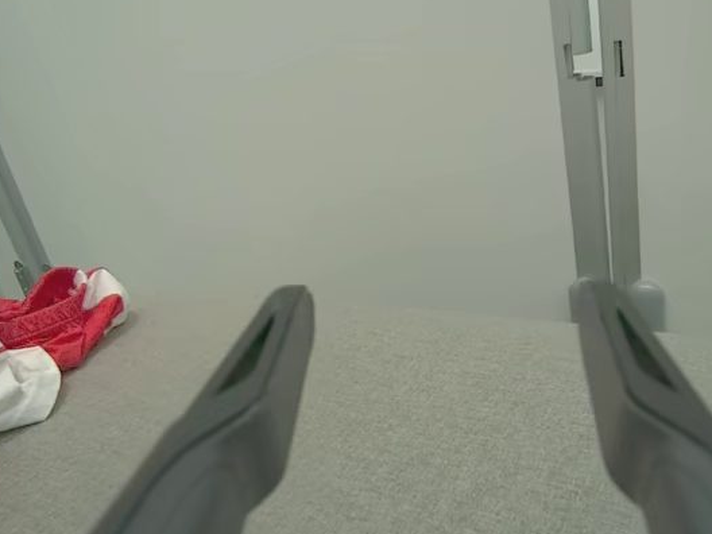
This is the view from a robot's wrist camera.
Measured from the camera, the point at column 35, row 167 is 122.5 cm away.
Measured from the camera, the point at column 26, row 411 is 46.5 cm away.
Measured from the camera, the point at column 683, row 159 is 63.8 cm away.
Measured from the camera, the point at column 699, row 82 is 60.0 cm away.
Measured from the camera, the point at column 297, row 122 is 87.7 cm away.
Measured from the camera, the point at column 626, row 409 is 8.4 cm away.
